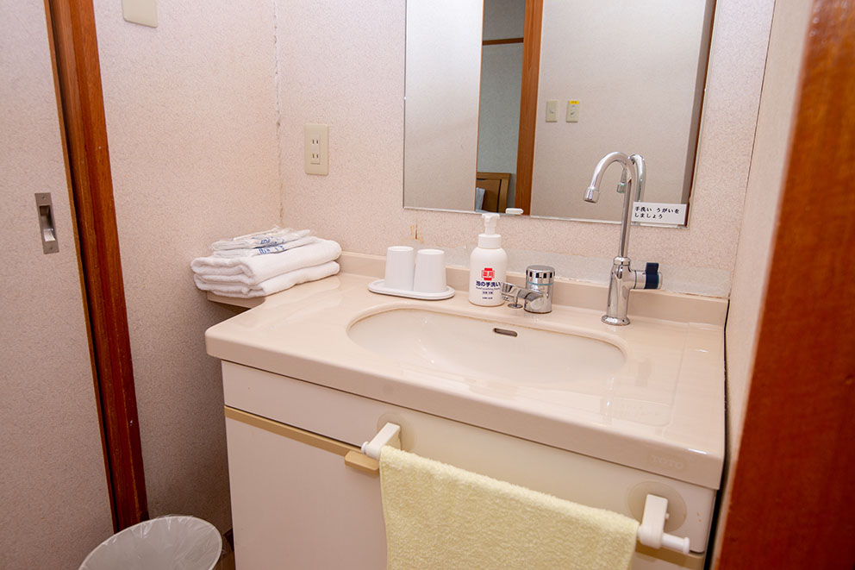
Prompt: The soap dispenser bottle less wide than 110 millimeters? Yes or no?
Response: Yes

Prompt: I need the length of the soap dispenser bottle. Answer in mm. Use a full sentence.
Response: The actual length of the soap dispenser bottle is close to 162 millimeters.

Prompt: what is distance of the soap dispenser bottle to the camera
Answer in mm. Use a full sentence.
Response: The scene depth at the soap dispenser bottle is 1057 millimeters.

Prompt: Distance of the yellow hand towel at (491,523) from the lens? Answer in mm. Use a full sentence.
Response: From the viewpoint of this photo, the yellow hand towel at (491,523) is 716 millimeters away.

